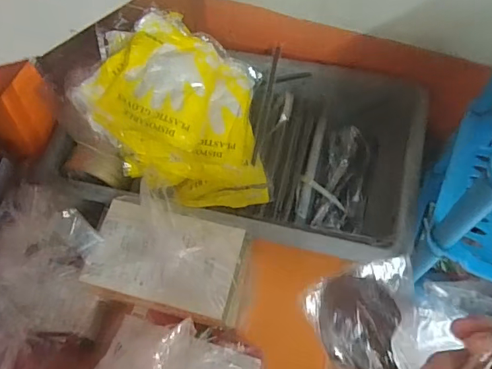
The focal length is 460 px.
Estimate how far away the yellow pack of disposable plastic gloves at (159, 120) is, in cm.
65.5
